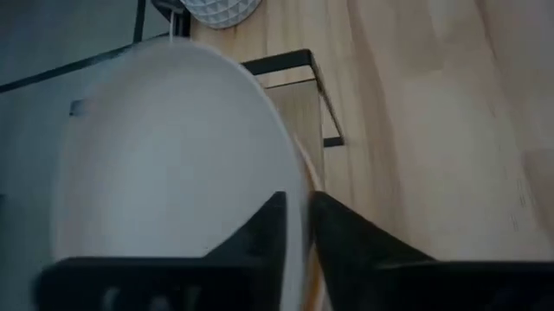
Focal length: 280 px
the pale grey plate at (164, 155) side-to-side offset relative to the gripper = 7.4 centimetres to the left
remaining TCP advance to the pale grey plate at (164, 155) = 4.9 centimetres
